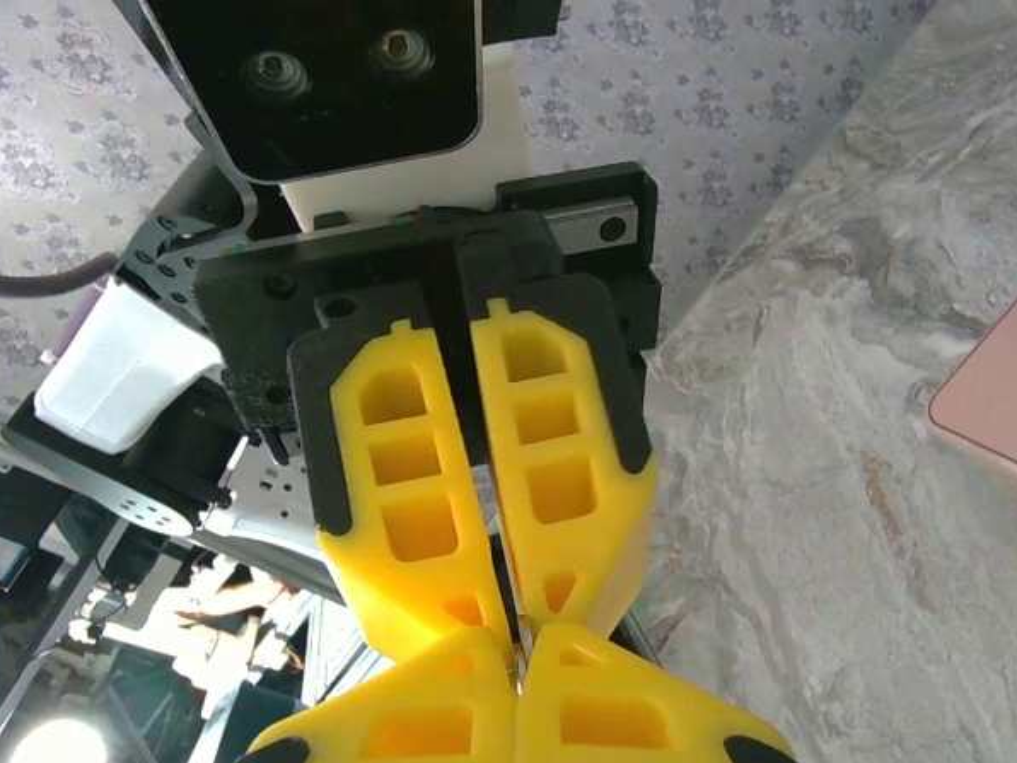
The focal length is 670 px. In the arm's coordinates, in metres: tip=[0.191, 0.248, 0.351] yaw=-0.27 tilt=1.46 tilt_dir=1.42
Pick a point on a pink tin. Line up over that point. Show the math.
Pink tin: pixel (1004, 412)
Spot straight below the gripper: below the picture
Error right in the picture ~ 0.078 m
Error up in the picture ~ 0.199 m
Picture right, in the arm's axes = (cos(yaw), sin(yaw)) = (cos(-0.27), sin(-0.27)) = (0.964, -0.267)
Picture up, in the arm's axes = (-sin(yaw), cos(yaw)) = (0.267, 0.964)
Move = error right * picture right + error up * picture up = 0.078 * (0.964, -0.267) + 0.199 * (0.267, 0.964) = (0.128, 0.171) m
Target = tip + move = (0.191, 0.248) + (0.128, 0.171) = (0.319, 0.419) m
Length of the move = sqrt(0.128**2 + 0.171**2) = 0.214 m
Lined up before moving (within 0.02 m)? 0.214 >= 0.02, so no
